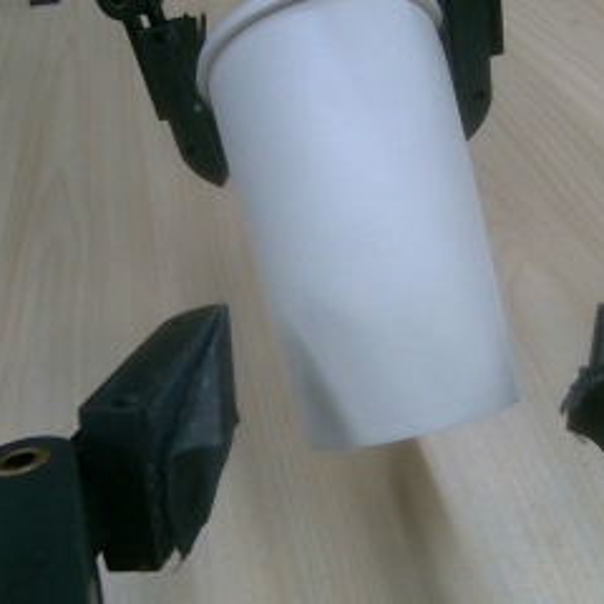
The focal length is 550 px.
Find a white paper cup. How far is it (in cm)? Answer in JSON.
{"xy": [328, 91], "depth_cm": 10.4}
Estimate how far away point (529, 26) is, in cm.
35.5
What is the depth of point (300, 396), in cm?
11.8
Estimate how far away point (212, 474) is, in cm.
8.0
